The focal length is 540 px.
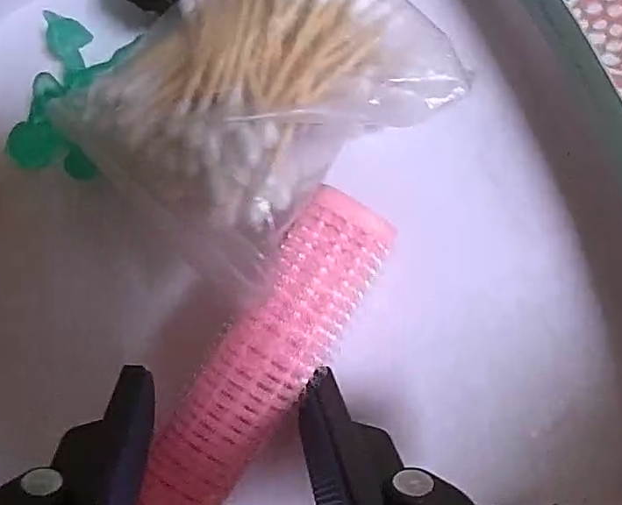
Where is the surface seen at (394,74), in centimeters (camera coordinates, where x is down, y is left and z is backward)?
(-3.8, -1.9, -11.1)

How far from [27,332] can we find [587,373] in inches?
6.19

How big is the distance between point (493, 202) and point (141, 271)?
3.75 inches

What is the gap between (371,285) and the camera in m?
0.13

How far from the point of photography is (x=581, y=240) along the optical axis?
0.12m

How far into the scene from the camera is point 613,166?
0.11 m

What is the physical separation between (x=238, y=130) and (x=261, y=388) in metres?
0.05

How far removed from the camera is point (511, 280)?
0.13 metres

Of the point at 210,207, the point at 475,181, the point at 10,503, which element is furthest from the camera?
the point at 475,181

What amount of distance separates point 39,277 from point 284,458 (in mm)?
90

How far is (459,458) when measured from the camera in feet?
0.40

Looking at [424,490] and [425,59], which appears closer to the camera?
[424,490]

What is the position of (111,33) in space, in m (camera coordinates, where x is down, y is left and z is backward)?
(-0.072, 0.064, -0.159)

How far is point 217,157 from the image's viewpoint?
0.11 metres

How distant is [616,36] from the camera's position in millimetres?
134

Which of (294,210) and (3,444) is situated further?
(3,444)

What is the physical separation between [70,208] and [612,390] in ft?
0.53

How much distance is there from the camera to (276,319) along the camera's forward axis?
111 millimetres

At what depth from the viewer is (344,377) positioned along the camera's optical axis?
13.0 cm

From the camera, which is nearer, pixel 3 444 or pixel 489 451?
pixel 489 451

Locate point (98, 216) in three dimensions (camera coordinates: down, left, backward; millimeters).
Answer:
(-10, 61, -148)

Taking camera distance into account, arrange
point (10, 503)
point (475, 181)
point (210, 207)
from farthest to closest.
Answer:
point (475, 181)
point (210, 207)
point (10, 503)
